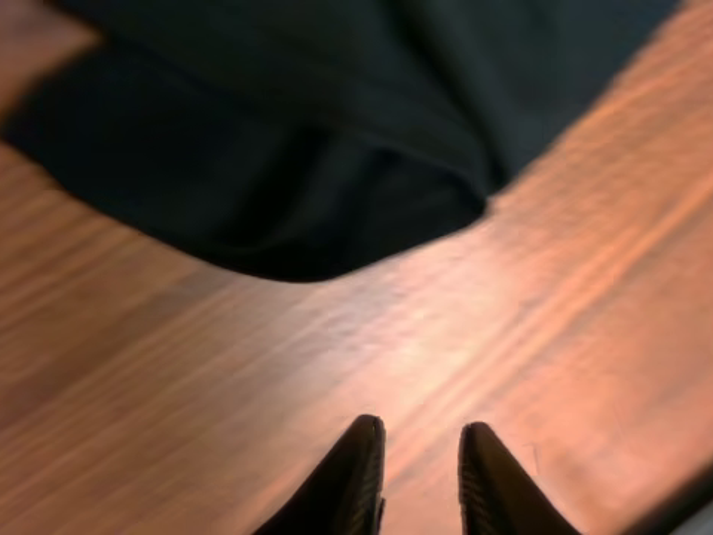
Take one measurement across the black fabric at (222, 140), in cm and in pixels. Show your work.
Real size ≈ 16.1 cm
Edges: (8, 140), (551, 140)
Size in the image = 551 − 8 = 543 px
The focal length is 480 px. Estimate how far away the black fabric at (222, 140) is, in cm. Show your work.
Depth = focal length × real size ÷ size in the image = 480 × 16.1 ÷ 543 = 14.2 cm
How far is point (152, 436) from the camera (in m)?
0.169
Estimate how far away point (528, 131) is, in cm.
16.9
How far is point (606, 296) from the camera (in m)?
0.216
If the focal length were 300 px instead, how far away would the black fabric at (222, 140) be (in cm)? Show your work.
Depth = focal length × real size ÷ size in the image = 300 × 16.1 ÷ 543 = 8.9 cm
